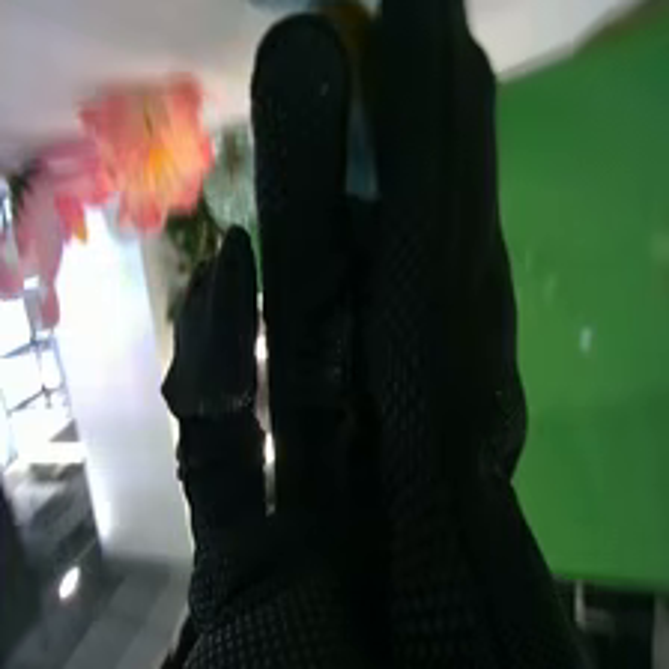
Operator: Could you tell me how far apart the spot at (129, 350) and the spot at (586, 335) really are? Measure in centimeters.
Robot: 303 centimeters
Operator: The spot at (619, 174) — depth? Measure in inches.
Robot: 38 inches
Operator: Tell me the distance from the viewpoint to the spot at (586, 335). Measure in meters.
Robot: 1.07 meters
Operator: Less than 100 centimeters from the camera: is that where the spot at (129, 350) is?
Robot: no
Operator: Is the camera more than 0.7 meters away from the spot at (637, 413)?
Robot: yes
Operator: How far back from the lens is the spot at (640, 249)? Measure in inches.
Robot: 39 inches
